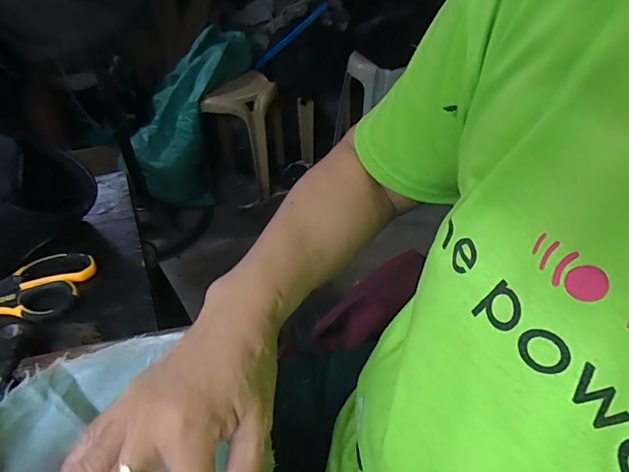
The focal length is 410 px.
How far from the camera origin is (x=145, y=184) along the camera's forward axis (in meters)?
1.530

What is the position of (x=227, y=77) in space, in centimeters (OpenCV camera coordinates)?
(-31.0, -56.7, 147.1)

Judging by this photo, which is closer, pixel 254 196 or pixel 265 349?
pixel 265 349

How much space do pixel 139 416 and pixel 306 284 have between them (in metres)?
0.135

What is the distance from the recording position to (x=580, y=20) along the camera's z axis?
0.551 ft

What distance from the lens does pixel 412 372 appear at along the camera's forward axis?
0.746 ft

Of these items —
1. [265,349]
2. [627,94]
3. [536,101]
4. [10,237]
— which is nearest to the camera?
[627,94]

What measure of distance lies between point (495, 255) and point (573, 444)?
8.3 cm

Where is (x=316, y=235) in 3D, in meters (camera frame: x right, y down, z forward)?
(0.002, 0.000, 0.317)

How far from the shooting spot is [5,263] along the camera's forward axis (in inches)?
15.66

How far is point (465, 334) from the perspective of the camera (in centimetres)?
20.1

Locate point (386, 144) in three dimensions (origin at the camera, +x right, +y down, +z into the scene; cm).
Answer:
(5.4, -6.8, 30.6)

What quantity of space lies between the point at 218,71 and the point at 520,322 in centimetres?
147.2

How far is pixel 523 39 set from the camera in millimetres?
188

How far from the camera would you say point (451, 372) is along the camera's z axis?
0.202 meters

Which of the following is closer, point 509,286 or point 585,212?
point 585,212

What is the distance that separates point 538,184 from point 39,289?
0.422 m

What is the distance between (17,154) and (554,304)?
47.4 centimetres

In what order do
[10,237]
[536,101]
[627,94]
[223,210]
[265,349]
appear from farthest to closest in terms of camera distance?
[223,210]
[10,237]
[265,349]
[536,101]
[627,94]

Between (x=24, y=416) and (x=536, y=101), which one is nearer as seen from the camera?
(x=536, y=101)

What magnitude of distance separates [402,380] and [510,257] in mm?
94

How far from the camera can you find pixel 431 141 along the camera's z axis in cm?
27.4

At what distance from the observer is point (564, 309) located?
0.168m
